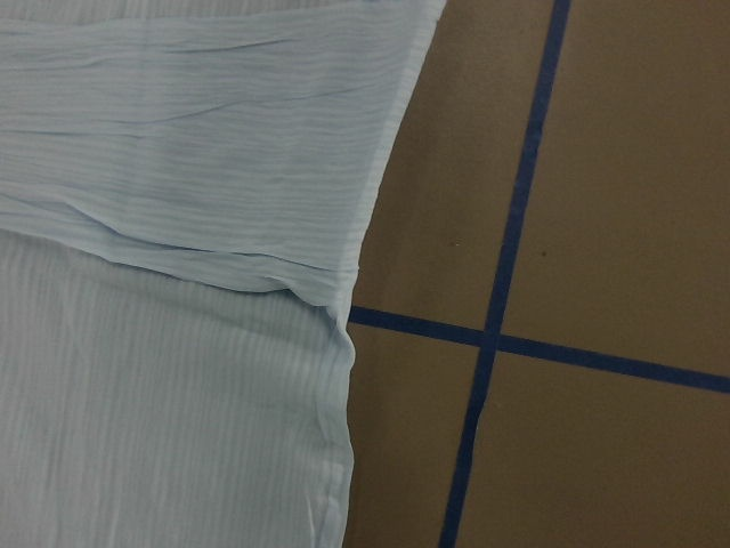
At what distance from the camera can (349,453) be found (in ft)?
1.003

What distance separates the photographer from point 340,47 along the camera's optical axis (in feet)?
0.997

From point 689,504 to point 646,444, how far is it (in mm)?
46

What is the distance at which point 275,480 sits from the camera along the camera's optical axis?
306mm

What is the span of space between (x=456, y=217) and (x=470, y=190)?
1.8 centimetres

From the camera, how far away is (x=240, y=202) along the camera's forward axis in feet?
0.996

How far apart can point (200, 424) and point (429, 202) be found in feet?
0.608

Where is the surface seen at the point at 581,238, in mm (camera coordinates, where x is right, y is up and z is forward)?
(127, 20, 313)

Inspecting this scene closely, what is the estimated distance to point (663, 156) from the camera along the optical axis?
0.314m

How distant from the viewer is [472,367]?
12.26 inches

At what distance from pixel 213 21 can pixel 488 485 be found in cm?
31.6

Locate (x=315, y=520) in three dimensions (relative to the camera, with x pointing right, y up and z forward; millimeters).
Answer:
(-30, -144, 306)

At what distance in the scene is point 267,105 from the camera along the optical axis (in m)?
0.306

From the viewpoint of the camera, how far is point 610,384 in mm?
314

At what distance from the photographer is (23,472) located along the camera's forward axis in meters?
0.301

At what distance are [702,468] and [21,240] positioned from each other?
0.421 metres

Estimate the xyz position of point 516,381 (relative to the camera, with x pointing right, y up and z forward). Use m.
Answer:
(0.089, -0.065, 0.312)

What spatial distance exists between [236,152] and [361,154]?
0.238ft
